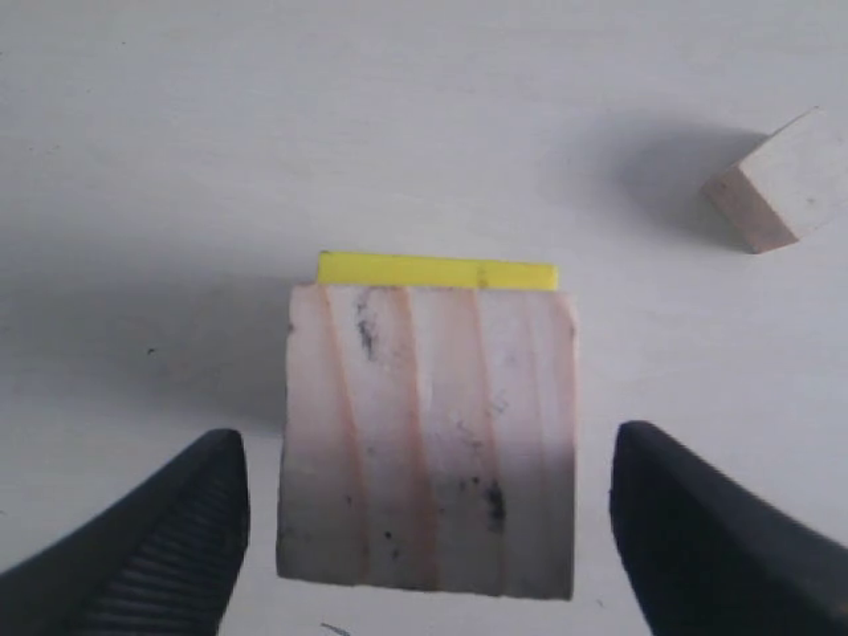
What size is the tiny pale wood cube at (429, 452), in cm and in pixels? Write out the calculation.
True span: about 4.9 cm
Edges: (423, 589), (438, 289)
Apparent span = sqrt((438 - 423)^2 + (589 - 289)^2) = 300 px
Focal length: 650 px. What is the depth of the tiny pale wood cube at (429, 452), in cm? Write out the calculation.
Depth = focal length * true span / apparent span = 650 * 4.9 / 300 = 10.6 cm
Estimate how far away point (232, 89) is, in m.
0.317
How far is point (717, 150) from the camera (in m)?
0.300
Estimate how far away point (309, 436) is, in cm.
10.9
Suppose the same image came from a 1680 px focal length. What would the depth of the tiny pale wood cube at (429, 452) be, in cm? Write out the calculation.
Depth = focal length * true span / apparent span = 1680 * 4.9 / 300 = 27.4 cm
